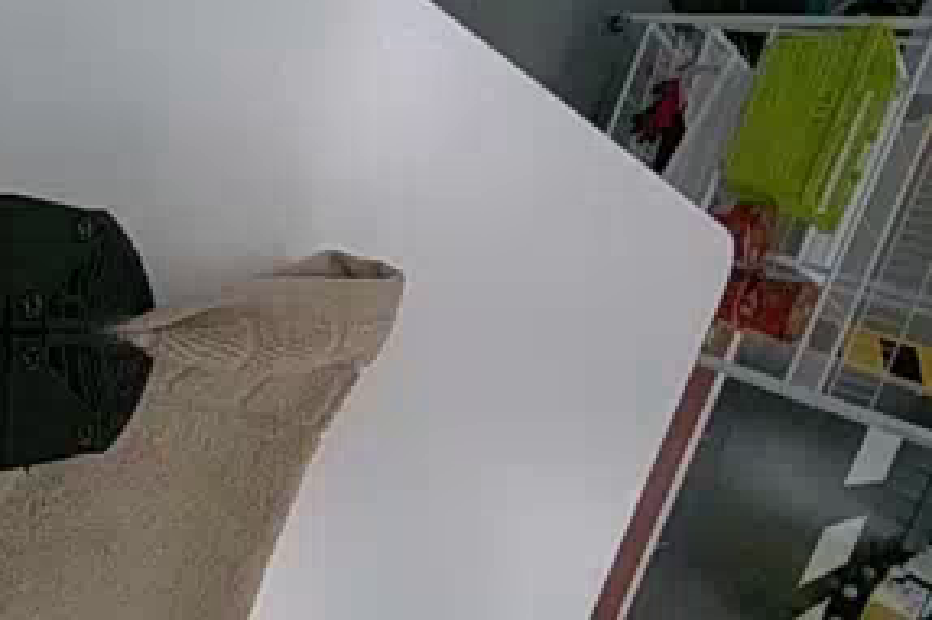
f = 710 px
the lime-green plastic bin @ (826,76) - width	0.239 meters.
